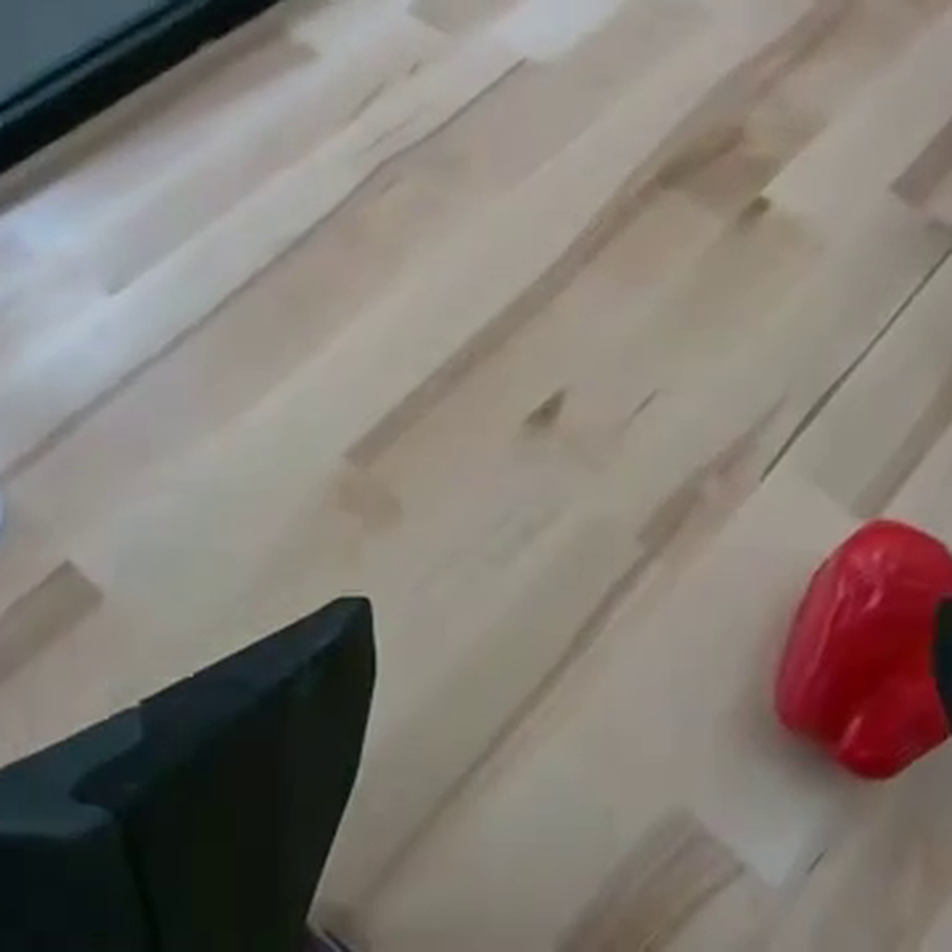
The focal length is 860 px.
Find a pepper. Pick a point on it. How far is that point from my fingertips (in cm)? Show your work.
Where the fingertips would meet: pixel (660, 635), depth ≈ 11.0 cm
Pepper: pixel (871, 649), depth ≈ 25.4 cm
Ahead = object depth − fingertip depth = 25.4 − 11.0 = 14.4 cm
Right of the fingertips ≈ 7.6 cm
Down from the fingertips ≈ 3.0 cm
Straight-line distance = √(ahead² + right² + down²) = √(14.4² + 7.6² + 3.0²) = 16.6 cm
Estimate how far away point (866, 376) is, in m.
0.36
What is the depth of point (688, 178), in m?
0.41
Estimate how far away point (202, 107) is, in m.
0.42
